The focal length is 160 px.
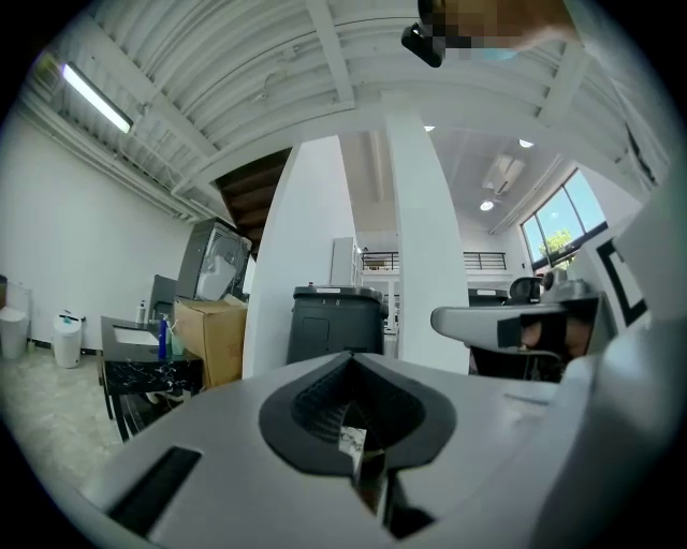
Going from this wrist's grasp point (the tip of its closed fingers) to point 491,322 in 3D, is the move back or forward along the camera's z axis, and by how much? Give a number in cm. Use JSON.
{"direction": "back", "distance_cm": 1.9}

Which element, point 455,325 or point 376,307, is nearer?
point 455,325

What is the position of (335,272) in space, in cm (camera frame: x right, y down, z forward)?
(-14.0, -0.1, 202.8)

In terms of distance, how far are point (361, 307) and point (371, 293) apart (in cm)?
9.3

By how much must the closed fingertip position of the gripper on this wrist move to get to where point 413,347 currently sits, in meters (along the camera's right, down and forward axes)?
(0.195, 0.174, 0.333)

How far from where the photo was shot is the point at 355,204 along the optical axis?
607.2 cm

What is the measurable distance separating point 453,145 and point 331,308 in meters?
5.450

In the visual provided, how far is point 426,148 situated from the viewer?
0.636 m

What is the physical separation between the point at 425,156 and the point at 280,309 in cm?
122.6

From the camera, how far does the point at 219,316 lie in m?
0.740

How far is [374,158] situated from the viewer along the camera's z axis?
448.6 centimetres

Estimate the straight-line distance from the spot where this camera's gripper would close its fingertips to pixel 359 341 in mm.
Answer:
745

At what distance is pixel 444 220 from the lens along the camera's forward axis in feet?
1.713

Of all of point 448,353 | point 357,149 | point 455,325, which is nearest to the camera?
point 455,325

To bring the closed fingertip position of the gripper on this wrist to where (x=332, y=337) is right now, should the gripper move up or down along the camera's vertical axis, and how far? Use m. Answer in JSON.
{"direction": "down", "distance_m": 0.285}

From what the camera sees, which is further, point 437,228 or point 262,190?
point 262,190

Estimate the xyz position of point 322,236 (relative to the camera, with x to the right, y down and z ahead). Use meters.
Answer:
(-0.272, -0.415, 1.793)

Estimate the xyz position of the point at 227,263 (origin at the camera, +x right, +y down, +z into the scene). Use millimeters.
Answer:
(-1277, -104, 1501)

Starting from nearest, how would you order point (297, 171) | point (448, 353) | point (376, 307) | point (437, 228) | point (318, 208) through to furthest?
point (448, 353) < point (437, 228) < point (376, 307) < point (297, 171) < point (318, 208)

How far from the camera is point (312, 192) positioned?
1.535 metres

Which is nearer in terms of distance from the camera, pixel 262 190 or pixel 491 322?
pixel 491 322

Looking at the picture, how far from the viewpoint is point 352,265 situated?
2.052m

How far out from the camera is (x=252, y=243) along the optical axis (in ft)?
6.185

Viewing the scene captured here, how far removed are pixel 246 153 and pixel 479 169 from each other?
6.097 meters

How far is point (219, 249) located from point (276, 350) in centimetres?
122.7

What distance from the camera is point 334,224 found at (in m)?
2.205

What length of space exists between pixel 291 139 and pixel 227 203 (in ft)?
4.758
